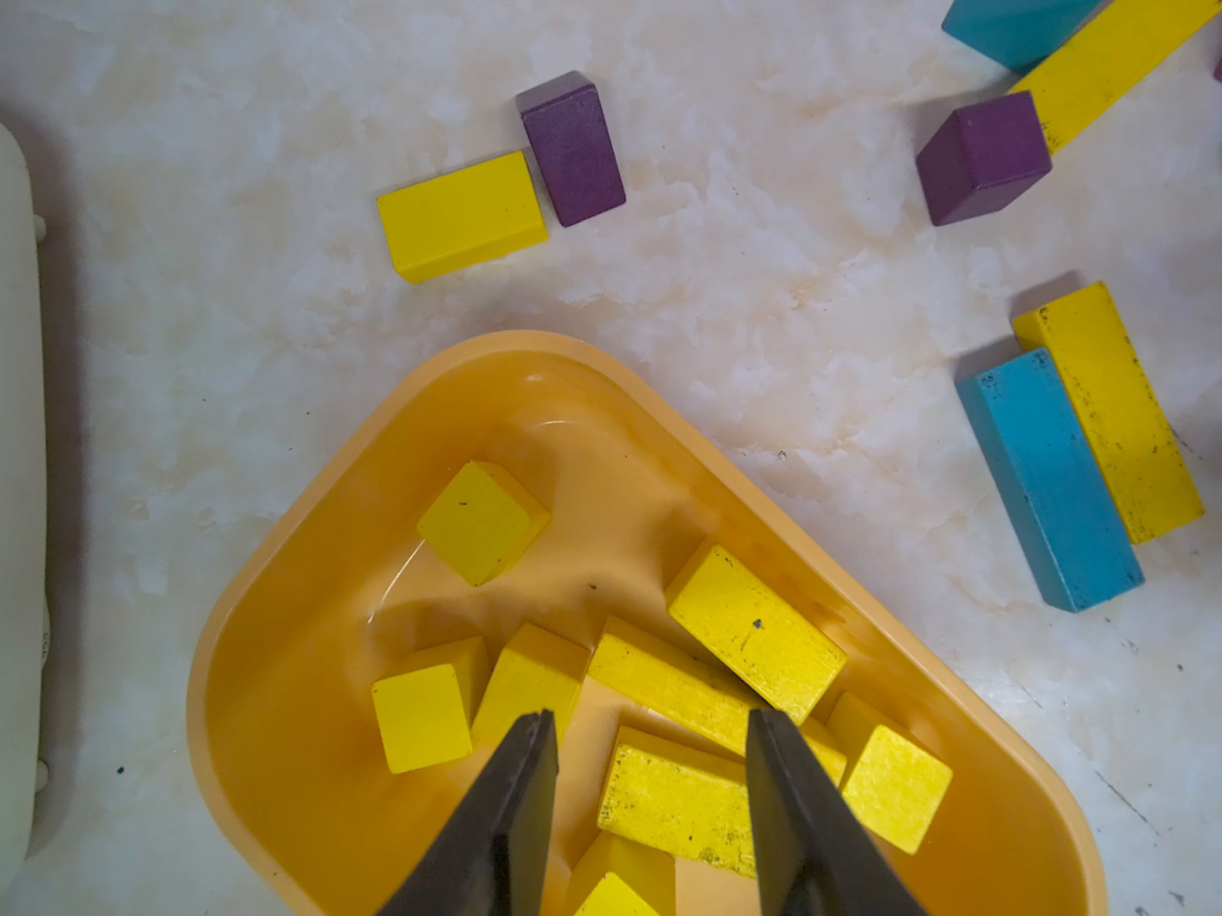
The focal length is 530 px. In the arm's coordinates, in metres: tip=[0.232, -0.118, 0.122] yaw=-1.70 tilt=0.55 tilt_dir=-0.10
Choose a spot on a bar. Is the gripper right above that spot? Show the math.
Bar: at (1112, 409)
Spot straight below the gripper: (649, 611)
Gap right in the picture ≈ 0.174 m
Gap up in the picture ≈ 0.071 m
Picture right, in the arm's axes = (cos(yaw), sin(yaw)) = (cos(-1.70), sin(-1.70)) = (-0.129, -0.992)
Picture up, in the arm's axes = (-sin(yaw), cos(yaw)) = (0.992, -0.129)
Move = gap right × picture right + gap up × picture up = 0.174 × (-0.129, -0.992) + 0.071 × (0.992, -0.129) = (0.048, -0.182) m
New position = tip + move = (0.232, -0.118) + (0.048, -0.182) = (0.280, -0.300) m
Distance to move = √(0.048² + (-0.182)²) = 0.188 m
Lined up (within 0.02 m)? 0.188 ≥ 0.02, so no
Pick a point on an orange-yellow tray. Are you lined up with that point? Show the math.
Orange-yellow tray: at (270, 632)
Spot straight below the gripper: (649, 611)
Gap right in the picture ≈ -0.117 m
Gap up in the picture ≈ 0.003 m
Picture right, in the arm's axes = (cos(yaw), sin(yaw)) = (cos(-1.70), sin(-1.70)) = (-0.129, -0.992)
Picture up, in the arm's axes = (-sin(yaw), cos(yaw)) = (0.992, -0.129)
Move = gap right × picture right + gap up × picture up = -0.117 × (-0.129, -0.992) + 0.003 × (0.992, -0.129) = (0.018, 0.116) m
New position = tip + move = (0.232, -0.118) + (0.018, 0.116) = (0.250, -0.002) m
Distance to move = √(0.018² + 0.116²) = 0.117 m
Lined up (within 0.02 m)? 0.117 ≥ 0.02, so no
